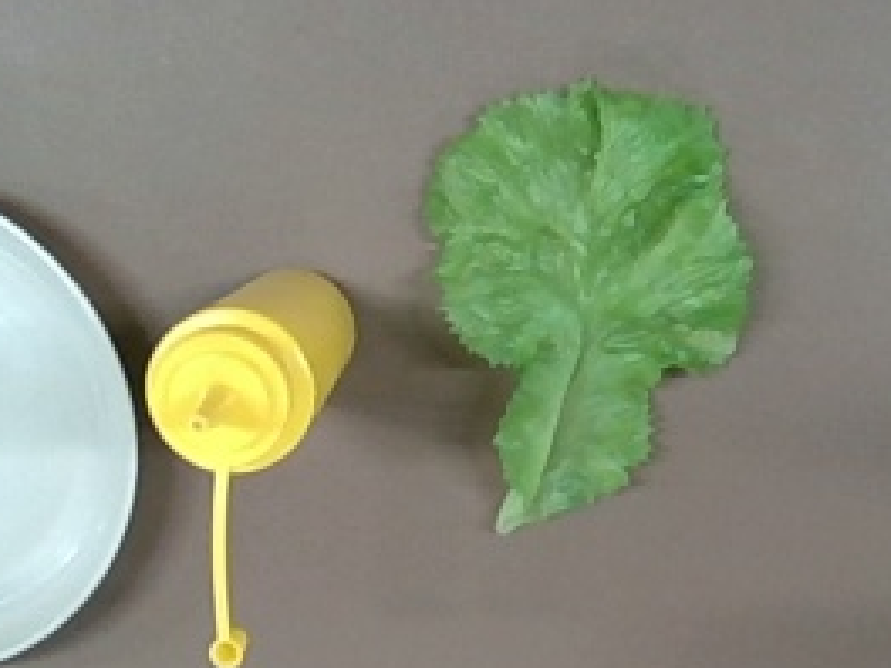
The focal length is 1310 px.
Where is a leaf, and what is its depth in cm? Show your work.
Position in the image: (592, 244)
Endpoints: (550, 93), (641, 460)
Apparent size = sqrt((641 - 550)**2 + (460 - 93)**2) = 378 px
Real size ~ 14.0 cm
Depth = focal length * real size / apparent size = 1310 * 14.0 / 378 = 48.5 cm
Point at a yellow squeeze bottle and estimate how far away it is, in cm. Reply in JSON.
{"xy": [237, 382], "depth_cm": 35.7}
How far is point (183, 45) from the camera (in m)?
0.476
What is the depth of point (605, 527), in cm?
52.1
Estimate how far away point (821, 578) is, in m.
0.523
